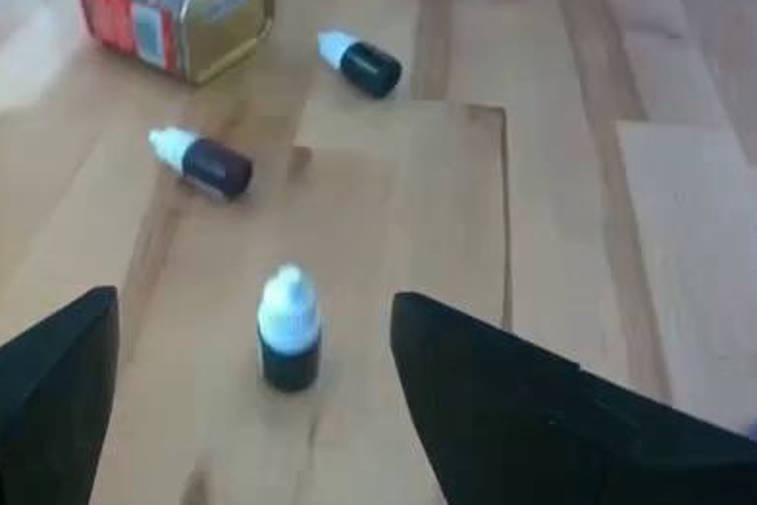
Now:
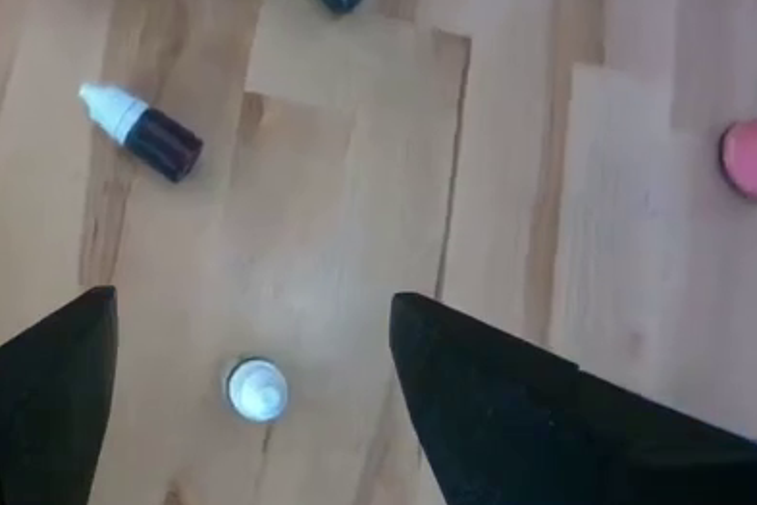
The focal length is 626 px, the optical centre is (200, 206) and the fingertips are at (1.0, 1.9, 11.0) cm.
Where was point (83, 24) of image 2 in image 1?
[161, 111]
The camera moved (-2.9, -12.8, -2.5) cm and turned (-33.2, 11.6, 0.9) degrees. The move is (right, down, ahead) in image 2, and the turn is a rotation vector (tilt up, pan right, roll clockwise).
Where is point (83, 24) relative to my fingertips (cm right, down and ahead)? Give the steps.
In image 1: (161, 111)
Lens distortion: small
Without the rotation = (161, 111) rotated by (33.2, -11.6, -0.9) degrees = (-16, -369)
Parallax in y = -369 - 24 = -393 px
Pixels from centre = -369 - 206 = -575 px
Depth = (focal length · move down - pixels from centre · move ahead) / parallax = (626 · (-12.8) - (-575) · (-2.5)) / (-393) = (-8012.8 - 1437.5) / (-393) = -9450.3 / (-393) = 24.0 cm
Right of the camera = (x - centre x) · depth / focal length = (83 - 200) · 24.0 / 626 = -4.5 cm
Down from the camera = (y - centre y) · depth / focal length = (24 - 206) · 24.0 / 626 = -7.0 cm
Offset = (right, down, depth) - fingertips = (-4.5, -7.0, 24.0) - (1.0, 1.9, 11.0) = (-5.5, -8.9, 13.0) cm
Between the fingers? no
